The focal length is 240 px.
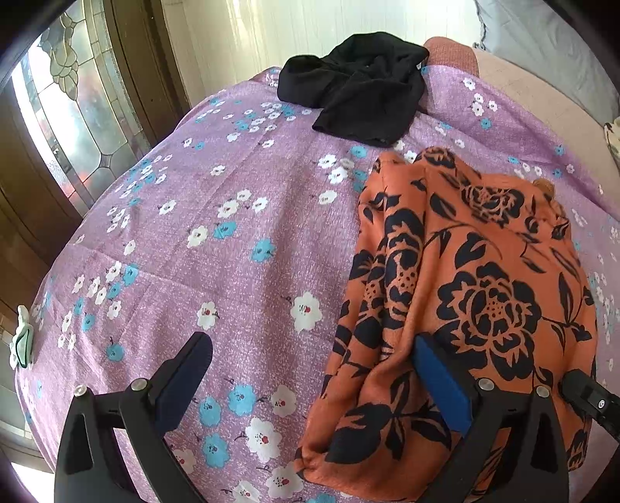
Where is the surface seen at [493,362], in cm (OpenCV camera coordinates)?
(9.2, 4.8, 8.5)

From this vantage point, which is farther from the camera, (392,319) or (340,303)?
(340,303)

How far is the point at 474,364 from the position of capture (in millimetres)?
87

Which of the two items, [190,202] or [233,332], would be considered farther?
[190,202]

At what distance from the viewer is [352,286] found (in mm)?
145

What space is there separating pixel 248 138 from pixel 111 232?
24.2cm

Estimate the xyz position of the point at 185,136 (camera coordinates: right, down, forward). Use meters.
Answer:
(-0.237, -0.248, 0.360)

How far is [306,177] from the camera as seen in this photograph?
245mm

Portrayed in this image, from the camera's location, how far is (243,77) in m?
0.651

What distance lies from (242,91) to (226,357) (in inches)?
22.56

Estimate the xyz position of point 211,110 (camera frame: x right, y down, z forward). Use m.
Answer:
(-0.217, -0.347, 0.413)

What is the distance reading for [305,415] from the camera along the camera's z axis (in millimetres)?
120

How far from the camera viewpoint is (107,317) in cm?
16.0

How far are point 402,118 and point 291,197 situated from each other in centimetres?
24.0

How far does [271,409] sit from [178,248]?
0.548 ft

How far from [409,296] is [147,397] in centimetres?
12.1

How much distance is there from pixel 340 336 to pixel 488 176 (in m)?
0.221

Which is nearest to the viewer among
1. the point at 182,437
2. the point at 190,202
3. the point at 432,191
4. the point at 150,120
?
the point at 182,437

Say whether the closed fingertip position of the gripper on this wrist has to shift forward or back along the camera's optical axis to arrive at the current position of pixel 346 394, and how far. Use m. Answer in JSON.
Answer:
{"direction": "back", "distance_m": 0.035}

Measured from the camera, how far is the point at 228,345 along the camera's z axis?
147 mm

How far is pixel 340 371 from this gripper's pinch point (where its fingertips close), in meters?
0.034

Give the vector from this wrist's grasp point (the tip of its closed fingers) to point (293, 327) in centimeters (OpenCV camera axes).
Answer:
(-1.0, 0.6, 2.3)

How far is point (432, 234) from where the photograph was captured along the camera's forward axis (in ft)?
0.404

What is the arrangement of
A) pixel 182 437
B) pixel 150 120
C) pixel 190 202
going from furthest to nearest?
pixel 150 120 > pixel 190 202 > pixel 182 437

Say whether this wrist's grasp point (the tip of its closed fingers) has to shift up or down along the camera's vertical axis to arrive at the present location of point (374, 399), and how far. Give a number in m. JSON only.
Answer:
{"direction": "down", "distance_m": 0.019}

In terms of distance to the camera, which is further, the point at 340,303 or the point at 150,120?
the point at 150,120

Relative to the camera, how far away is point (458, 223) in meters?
0.126
